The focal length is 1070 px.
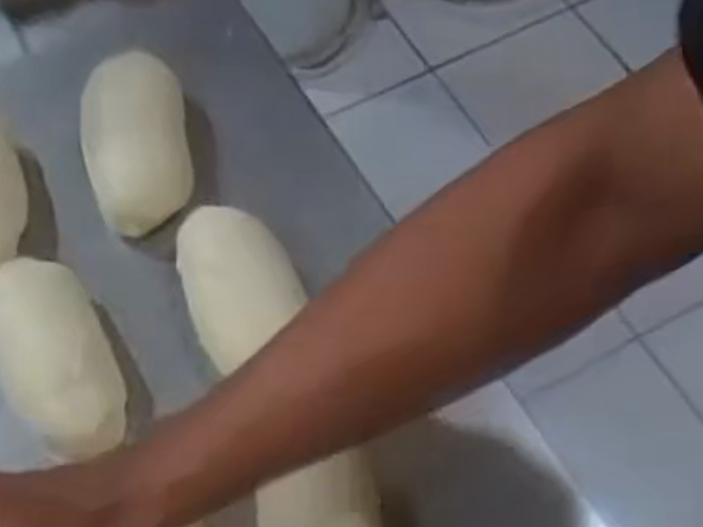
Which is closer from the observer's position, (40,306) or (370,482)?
(370,482)

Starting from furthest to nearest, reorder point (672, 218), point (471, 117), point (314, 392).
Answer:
point (471, 117), point (314, 392), point (672, 218)

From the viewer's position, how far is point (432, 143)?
1.96m

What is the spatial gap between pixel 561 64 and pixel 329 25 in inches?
17.77

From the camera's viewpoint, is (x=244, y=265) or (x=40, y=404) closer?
(x=40, y=404)

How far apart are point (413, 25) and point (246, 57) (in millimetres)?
1166

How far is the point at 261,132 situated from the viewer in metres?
0.78

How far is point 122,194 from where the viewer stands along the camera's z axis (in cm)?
71.3

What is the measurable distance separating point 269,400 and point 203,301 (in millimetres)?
237

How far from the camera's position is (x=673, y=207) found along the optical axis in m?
0.41

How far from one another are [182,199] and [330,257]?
0.11 m

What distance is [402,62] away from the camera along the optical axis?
1.95m

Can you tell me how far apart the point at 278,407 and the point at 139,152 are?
0.33 m

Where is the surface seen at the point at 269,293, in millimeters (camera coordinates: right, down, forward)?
(-53, 19, 690)

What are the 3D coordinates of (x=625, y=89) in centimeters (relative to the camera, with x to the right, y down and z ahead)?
(11.1, -7.1, 43.6)

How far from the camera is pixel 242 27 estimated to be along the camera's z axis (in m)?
0.86

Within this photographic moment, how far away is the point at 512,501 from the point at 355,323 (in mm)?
250

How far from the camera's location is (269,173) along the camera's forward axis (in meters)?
0.75

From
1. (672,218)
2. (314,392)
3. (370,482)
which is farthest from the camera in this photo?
(370,482)

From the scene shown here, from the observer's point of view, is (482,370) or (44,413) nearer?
(482,370)

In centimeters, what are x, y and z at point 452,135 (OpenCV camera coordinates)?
(18.5, -23.3, 196.3)

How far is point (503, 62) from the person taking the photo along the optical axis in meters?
2.01

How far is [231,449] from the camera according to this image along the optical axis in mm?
456
